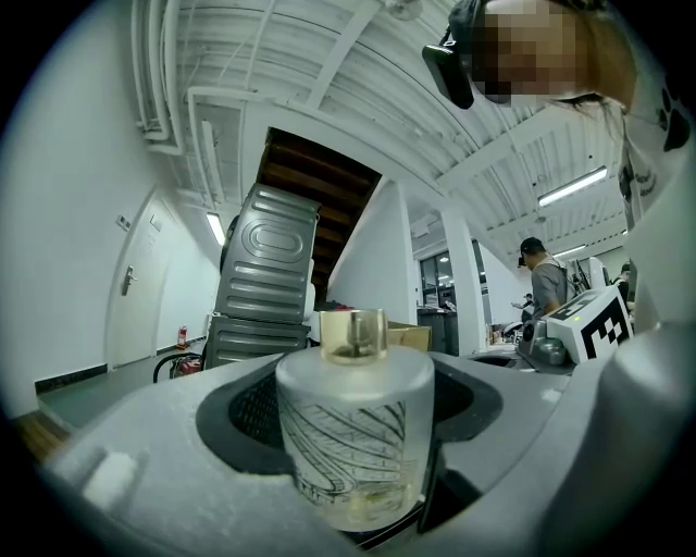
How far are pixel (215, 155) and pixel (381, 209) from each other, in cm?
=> 185.6 centimeters
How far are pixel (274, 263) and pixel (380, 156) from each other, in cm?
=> 131.3 centimeters
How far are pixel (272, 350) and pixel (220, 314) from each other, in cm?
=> 31.5 centimeters
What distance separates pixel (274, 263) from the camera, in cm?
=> 84.7 centimeters
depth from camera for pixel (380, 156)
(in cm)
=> 129.1 centimeters
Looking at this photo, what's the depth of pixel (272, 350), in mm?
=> 746 millimeters
